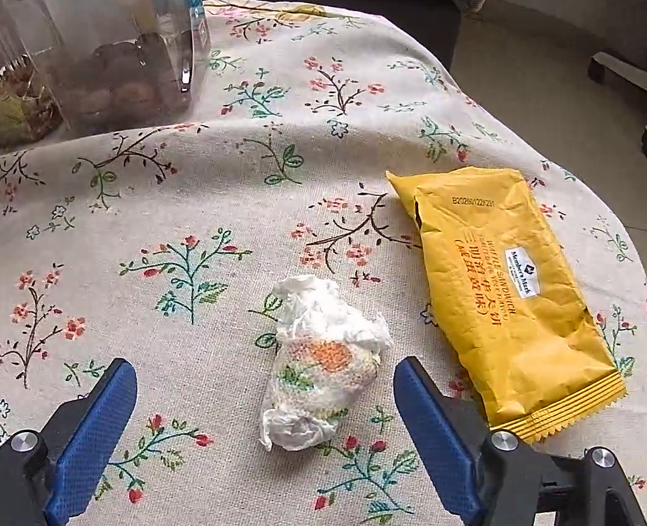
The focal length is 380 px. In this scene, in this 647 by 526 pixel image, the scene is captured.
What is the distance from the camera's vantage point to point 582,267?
16.5cm

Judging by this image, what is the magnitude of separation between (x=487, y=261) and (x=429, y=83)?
0.450 feet

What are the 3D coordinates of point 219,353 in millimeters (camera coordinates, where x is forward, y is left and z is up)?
(135, 38, -34)

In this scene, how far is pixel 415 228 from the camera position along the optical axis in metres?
0.169

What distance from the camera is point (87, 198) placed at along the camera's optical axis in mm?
169

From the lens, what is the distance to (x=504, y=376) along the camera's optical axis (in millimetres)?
126

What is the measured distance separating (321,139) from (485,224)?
8.6 cm

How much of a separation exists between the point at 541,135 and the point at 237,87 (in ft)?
2.138

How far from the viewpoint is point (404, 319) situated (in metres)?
0.147

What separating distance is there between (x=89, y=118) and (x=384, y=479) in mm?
234

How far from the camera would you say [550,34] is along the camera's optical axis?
89.4 cm

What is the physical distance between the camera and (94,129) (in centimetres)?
18.6

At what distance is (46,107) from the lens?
7.38 inches

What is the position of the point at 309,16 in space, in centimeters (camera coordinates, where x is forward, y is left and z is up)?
(25.9, 0.5, 19.4)

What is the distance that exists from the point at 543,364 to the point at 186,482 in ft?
0.446

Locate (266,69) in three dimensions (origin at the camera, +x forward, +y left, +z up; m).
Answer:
(0.216, 0.032, 0.120)

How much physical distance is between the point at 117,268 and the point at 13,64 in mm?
161

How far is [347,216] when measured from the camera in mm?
171

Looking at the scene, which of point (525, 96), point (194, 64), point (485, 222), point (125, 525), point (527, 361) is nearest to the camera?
point (125, 525)

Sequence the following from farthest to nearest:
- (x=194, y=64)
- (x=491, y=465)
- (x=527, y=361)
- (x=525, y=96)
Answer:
(x=525, y=96), (x=194, y=64), (x=527, y=361), (x=491, y=465)

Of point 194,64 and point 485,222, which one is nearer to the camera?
point 485,222

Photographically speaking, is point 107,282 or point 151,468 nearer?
point 151,468

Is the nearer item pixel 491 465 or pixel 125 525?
pixel 491 465
